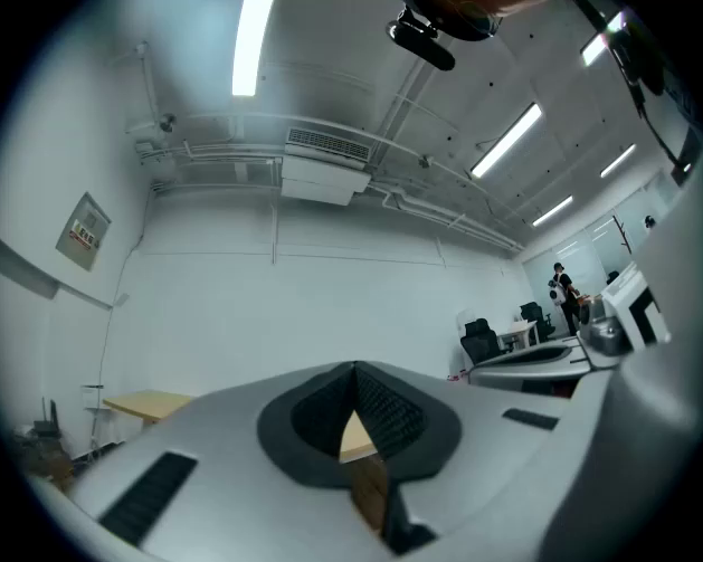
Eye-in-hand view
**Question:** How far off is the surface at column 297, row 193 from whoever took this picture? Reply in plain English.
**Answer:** Estimated at 1.59 meters.

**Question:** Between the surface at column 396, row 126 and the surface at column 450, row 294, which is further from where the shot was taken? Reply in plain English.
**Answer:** The surface at column 450, row 294 is more distant.

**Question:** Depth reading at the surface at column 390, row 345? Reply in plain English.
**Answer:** It's roughly 1.59 meters from the lens.

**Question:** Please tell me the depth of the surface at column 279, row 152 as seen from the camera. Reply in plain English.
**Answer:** 1.33 meters from the camera.

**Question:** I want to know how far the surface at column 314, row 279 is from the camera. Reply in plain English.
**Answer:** About 1.56 meters from the camera.

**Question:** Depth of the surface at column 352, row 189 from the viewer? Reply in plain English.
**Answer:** 1.64 meters or so.

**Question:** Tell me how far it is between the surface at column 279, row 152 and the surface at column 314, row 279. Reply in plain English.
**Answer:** Straight line: 1.31 meters.

